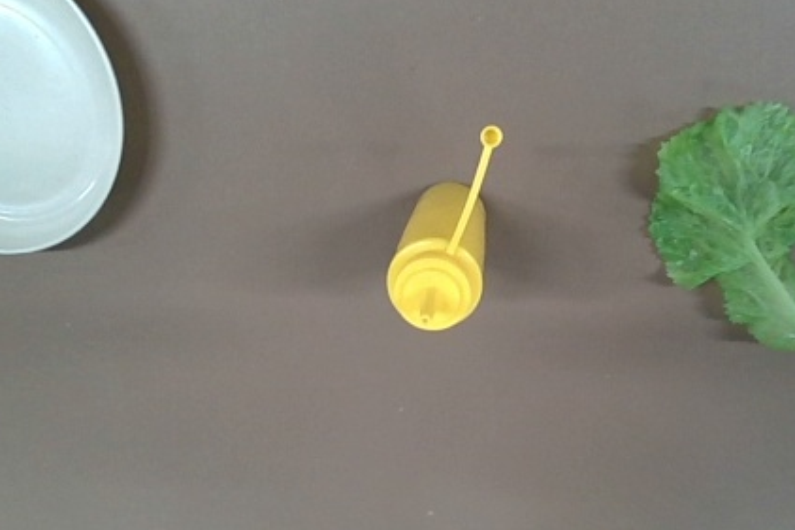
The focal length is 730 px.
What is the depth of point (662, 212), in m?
0.470
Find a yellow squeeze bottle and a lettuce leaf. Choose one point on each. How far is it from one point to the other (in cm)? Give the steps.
Yellow squeeze bottle: pixel (434, 274), depth: about 34.6 cm
Lettuce leaf: pixel (745, 174), depth: about 44.4 cm
Gap in the image plane: about 20.3 cm
Depth gap = 44.4 - 34.6 = 9.8 cm
Total distance = sqrt(gap in the image plane^2 + depth gap^2) = sqrt(20.3^2 + 9.8^2) = 22.5 cm
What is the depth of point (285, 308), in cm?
52.4
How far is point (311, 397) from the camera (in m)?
0.552
